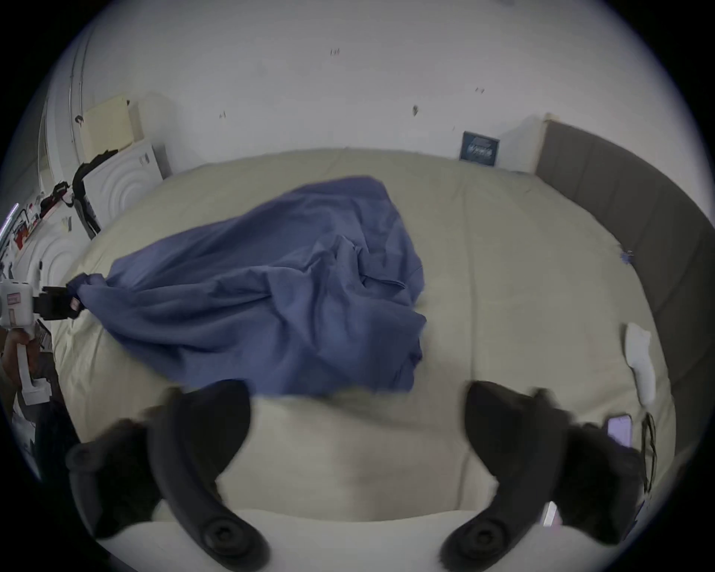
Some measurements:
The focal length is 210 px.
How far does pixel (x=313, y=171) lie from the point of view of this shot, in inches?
Approximately 19.9 in.
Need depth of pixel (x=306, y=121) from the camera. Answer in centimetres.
Looks like 75.8 cm.
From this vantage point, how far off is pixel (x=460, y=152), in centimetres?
Roughly 75.4 cm.
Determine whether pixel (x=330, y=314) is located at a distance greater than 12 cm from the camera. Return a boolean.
True
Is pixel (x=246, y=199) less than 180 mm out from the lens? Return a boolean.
False
